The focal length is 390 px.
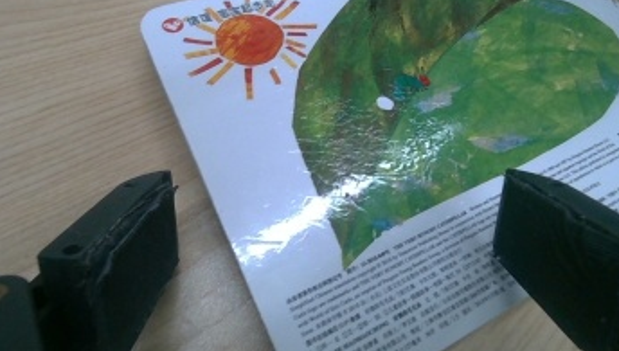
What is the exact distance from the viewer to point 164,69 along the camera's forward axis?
0.378 ft

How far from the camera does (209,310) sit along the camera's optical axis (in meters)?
0.098

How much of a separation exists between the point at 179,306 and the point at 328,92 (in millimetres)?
74

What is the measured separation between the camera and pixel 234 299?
0.100 m

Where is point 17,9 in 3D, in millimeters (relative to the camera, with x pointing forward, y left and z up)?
(130, 103, 58)

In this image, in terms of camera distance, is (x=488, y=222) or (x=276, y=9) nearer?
(x=488, y=222)

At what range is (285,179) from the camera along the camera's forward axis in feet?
0.347

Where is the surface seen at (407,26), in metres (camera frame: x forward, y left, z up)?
(0.139, -0.035, 0.054)

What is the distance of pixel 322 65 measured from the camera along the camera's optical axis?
125 millimetres

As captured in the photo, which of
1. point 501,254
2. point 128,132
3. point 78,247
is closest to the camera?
point 78,247

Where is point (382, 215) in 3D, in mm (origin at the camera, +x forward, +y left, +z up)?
(105, -19, -11)

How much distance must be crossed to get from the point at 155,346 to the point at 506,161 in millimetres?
104

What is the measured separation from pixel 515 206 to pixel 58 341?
3.51 inches

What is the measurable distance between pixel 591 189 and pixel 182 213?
0.367 feet

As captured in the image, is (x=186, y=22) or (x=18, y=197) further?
(x=186, y=22)

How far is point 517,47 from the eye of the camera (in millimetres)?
142

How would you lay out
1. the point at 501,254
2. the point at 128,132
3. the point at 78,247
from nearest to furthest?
the point at 78,247 < the point at 501,254 < the point at 128,132

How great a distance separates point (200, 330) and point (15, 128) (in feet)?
0.265

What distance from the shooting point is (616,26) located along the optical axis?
157 millimetres

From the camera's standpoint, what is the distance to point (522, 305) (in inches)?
4.43

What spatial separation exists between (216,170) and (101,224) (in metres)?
0.042

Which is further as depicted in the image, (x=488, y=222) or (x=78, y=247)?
(x=488, y=222)

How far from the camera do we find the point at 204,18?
0.126 m
